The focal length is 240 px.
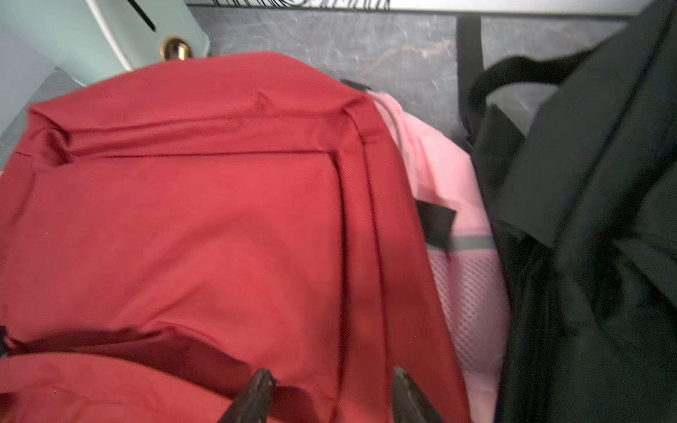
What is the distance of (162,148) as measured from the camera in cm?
17.5

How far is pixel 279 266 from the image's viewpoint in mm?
140

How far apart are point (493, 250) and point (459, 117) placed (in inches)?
5.54

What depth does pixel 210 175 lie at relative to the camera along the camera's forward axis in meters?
0.163

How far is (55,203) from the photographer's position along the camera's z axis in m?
0.177

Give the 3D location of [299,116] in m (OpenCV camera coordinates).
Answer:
(-0.022, -0.058, 0.153)

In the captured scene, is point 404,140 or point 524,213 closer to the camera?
point 524,213

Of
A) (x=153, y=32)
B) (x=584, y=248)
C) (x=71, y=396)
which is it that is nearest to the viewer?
(x=584, y=248)

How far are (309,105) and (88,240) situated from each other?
0.184 metres

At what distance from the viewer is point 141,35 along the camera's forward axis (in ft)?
0.800

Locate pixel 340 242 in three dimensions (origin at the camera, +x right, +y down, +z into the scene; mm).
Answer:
(4, 17, 142)

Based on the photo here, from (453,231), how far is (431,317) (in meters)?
0.054

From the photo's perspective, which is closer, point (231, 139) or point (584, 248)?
point (584, 248)

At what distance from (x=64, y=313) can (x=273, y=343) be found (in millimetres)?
158

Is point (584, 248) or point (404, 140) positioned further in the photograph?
point (404, 140)

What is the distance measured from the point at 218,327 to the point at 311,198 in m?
0.090

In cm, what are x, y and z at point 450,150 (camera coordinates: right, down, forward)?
(8.6, -4.2, 17.3)

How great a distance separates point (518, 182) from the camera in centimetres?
12.9

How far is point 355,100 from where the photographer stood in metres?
0.148

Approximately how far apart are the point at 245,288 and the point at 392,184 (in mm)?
105

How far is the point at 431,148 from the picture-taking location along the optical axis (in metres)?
0.175

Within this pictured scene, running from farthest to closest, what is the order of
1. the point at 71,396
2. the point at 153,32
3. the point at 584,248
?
the point at 153,32 → the point at 71,396 → the point at 584,248

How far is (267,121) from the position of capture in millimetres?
158
